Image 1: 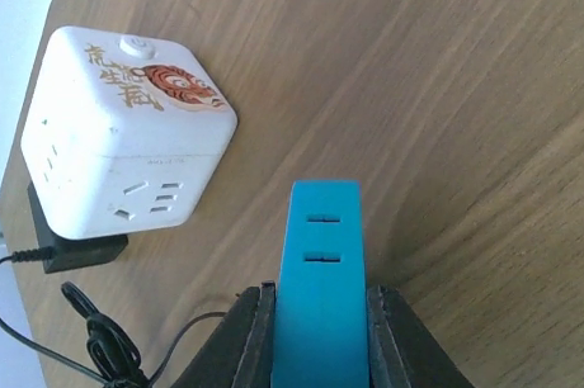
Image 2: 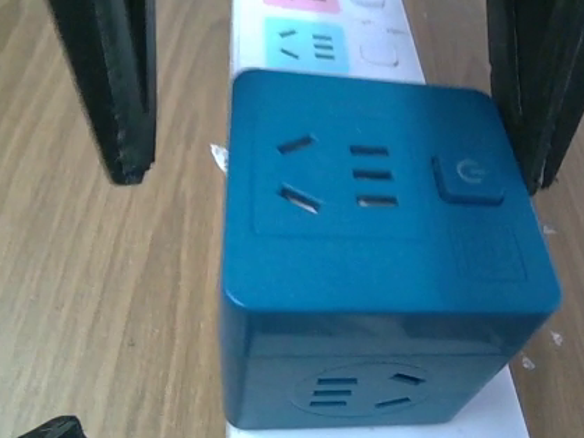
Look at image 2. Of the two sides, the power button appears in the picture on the right.
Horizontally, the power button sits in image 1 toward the left.
